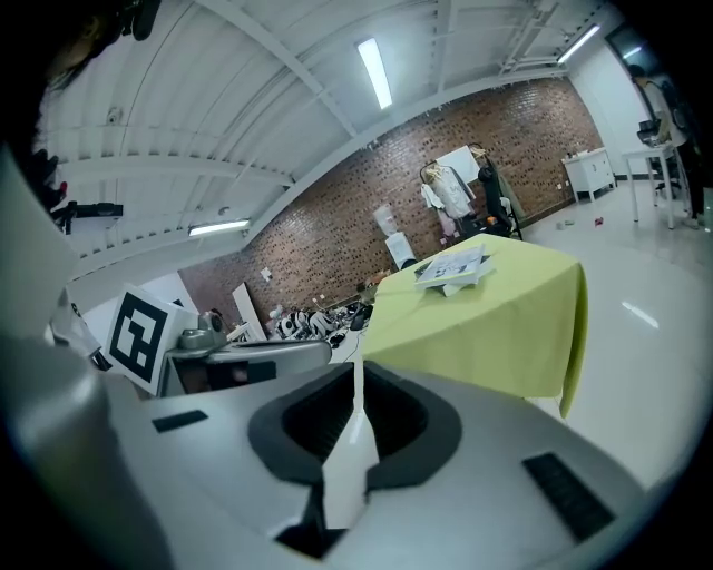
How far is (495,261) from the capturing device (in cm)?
44.5

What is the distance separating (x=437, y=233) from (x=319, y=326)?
2429 millimetres

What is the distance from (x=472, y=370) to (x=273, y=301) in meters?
4.573

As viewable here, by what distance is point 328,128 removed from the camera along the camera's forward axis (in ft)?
7.062

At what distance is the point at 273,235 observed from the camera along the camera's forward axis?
350.0 cm

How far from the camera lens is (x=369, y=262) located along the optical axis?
3117 millimetres

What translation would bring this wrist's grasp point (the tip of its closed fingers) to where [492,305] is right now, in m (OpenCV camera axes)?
(0.305, -0.004, 0.200)

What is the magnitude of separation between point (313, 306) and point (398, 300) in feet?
11.337

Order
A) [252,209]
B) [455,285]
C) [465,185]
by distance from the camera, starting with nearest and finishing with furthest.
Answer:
[455,285] < [465,185] < [252,209]

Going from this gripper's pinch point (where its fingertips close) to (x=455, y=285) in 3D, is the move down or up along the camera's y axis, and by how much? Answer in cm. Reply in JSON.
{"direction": "up", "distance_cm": 4.7}

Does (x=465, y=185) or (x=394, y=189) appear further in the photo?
(x=394, y=189)

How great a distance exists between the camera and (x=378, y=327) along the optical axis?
1.645ft

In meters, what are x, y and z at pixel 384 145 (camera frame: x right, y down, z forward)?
(0.484, -2.336, 2.349)

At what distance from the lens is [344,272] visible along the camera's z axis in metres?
3.327

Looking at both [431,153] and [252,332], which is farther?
[252,332]

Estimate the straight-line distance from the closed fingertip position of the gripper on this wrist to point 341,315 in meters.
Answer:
2.739

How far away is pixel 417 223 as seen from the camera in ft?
8.720

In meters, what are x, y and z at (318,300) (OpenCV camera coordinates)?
(-0.862, 0.377, 3.728)

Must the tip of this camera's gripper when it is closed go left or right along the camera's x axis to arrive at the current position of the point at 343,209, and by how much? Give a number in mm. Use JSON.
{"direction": "left", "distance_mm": 222}

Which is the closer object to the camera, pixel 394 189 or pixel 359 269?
pixel 394 189

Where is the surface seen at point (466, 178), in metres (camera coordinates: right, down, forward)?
(1.528, -1.458, 1.868)

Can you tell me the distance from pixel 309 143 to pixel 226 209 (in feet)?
5.717

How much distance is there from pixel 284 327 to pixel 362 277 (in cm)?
201.2

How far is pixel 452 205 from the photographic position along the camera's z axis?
78.55 inches

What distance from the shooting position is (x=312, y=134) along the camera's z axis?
6.983 feet

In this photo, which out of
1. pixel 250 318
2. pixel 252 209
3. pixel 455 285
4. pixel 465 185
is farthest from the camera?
pixel 250 318

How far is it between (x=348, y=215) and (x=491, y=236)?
103.41 inches
